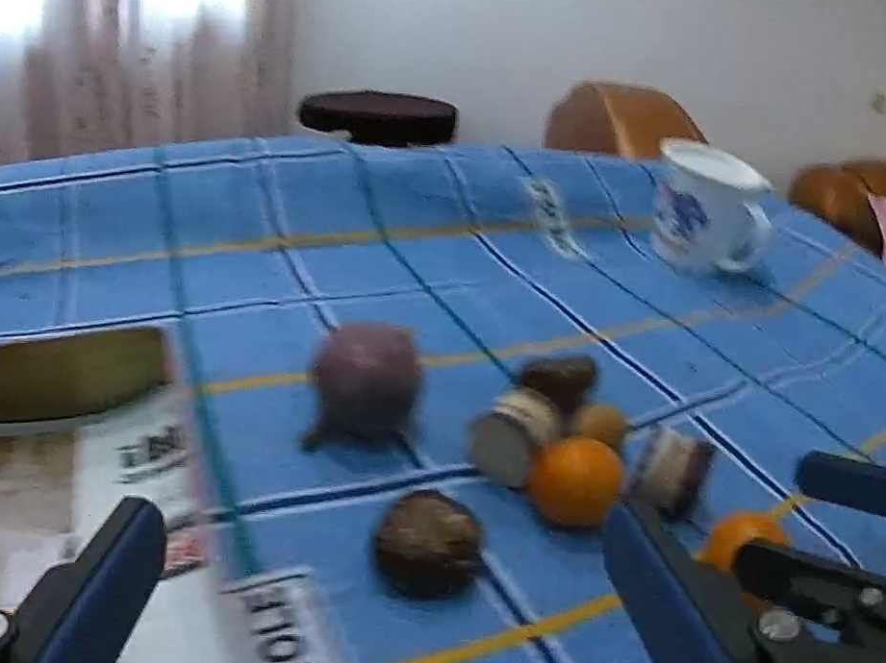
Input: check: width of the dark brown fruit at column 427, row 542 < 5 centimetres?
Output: Yes.
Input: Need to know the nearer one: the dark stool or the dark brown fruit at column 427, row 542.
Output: dark brown fruit
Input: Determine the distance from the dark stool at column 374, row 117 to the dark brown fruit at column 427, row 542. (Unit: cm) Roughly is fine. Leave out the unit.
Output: 199
